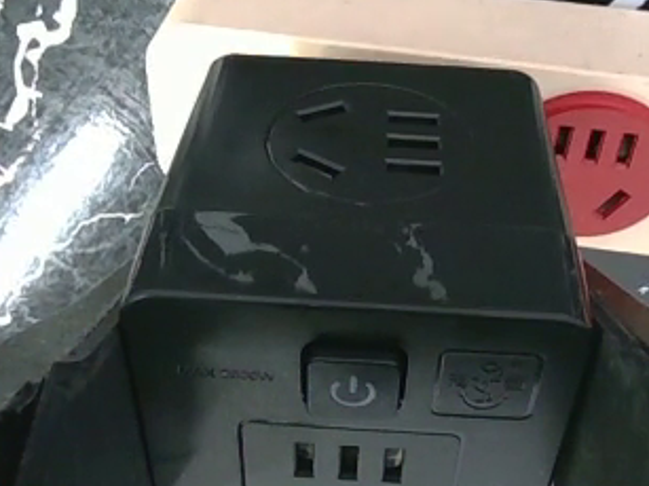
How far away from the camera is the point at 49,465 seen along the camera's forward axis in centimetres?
8.5

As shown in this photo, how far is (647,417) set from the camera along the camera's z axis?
0.09m

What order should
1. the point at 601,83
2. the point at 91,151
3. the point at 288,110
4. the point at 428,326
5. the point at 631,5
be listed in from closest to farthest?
1. the point at 428,326
2. the point at 288,110
3. the point at 601,83
4. the point at 631,5
5. the point at 91,151

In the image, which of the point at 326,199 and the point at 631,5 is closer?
the point at 326,199

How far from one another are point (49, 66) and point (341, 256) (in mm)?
137

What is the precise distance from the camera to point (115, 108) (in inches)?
8.54

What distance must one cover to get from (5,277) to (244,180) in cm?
17.5

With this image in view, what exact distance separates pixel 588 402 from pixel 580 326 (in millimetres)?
13

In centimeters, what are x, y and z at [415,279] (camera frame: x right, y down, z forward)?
(1.1, 0.4, 10.2)

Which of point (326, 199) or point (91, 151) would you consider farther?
point (91, 151)

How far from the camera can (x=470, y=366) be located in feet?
0.34

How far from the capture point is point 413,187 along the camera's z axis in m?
0.12

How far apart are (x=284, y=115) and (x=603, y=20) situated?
3.10 inches

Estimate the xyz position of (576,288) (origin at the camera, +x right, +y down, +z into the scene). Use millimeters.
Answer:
(32, 6, 104)

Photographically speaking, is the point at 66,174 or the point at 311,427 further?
the point at 66,174

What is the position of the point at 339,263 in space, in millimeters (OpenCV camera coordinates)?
(2, 2, 105)

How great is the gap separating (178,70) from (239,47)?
0.046 feet

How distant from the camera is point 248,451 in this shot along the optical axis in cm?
11.6

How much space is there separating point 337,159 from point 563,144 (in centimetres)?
6.6

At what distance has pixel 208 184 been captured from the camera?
0.379ft

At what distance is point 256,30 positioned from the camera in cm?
16.1

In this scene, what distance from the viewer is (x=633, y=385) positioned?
8.9 cm

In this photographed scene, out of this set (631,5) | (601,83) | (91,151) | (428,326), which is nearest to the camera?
(428,326)
